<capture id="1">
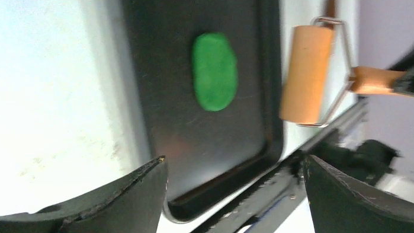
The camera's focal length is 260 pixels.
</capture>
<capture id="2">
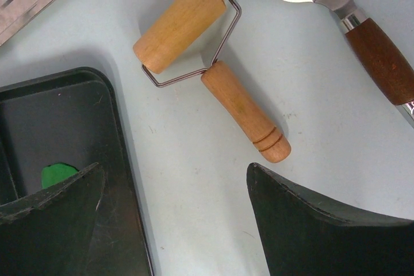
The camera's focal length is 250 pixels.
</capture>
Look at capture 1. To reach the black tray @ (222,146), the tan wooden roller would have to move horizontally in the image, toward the left.
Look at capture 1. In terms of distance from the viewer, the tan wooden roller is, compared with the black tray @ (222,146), closer.
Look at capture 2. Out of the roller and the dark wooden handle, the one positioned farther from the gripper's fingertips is the dark wooden handle.
